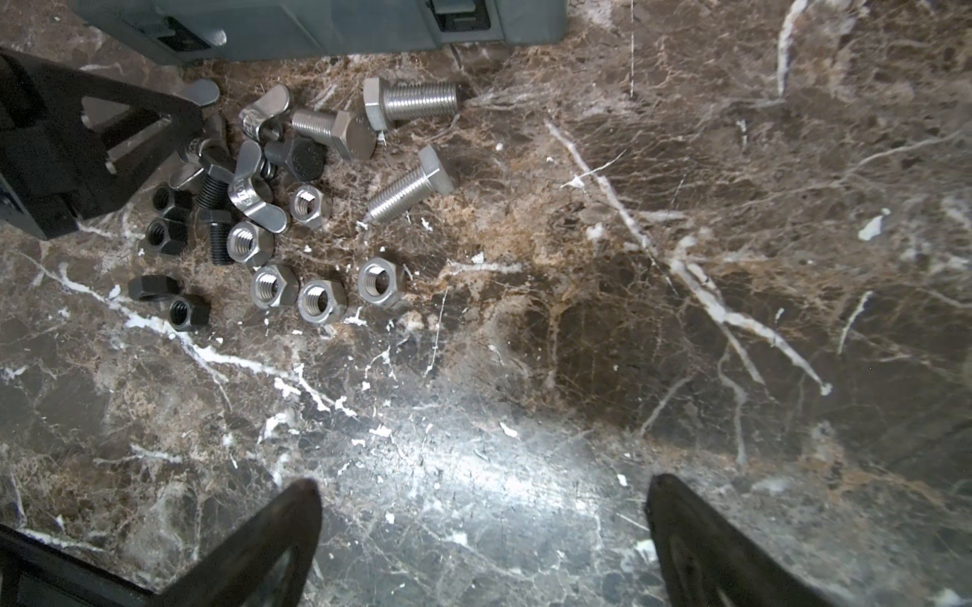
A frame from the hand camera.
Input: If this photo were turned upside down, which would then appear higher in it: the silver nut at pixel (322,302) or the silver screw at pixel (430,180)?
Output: the silver nut
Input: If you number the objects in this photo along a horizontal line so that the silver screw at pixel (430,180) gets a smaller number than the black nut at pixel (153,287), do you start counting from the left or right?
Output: right
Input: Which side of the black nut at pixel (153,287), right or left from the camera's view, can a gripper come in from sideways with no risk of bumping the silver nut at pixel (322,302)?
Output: left
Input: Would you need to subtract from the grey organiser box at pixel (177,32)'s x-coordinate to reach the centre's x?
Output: no
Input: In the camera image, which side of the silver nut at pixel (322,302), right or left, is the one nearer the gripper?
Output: right
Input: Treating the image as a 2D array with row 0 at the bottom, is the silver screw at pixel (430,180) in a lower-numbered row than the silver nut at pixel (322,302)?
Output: no
